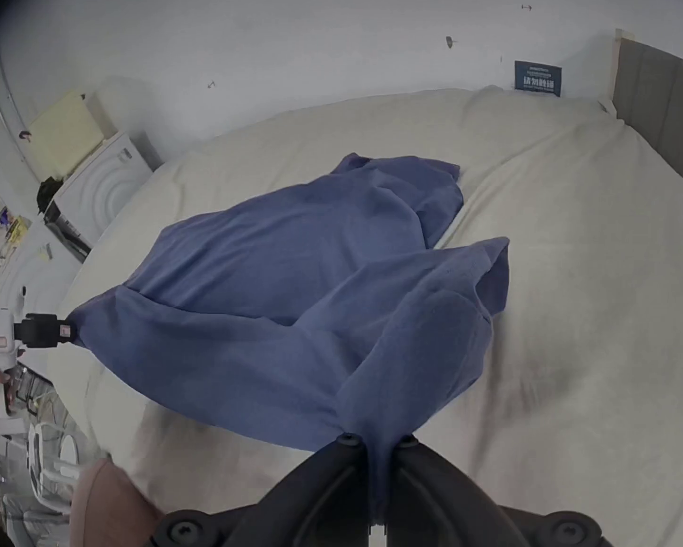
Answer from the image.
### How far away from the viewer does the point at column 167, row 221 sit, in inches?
It's about 23.6in away.

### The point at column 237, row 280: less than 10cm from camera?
nope

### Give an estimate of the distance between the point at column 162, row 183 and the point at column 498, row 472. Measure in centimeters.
Somewhere around 123.1cm.

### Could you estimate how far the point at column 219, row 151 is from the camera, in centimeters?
Approximately 85.4cm.

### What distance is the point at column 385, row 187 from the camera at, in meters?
That's 0.336m.

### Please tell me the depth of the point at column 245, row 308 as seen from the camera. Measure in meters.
Somewhere near 0.300m.

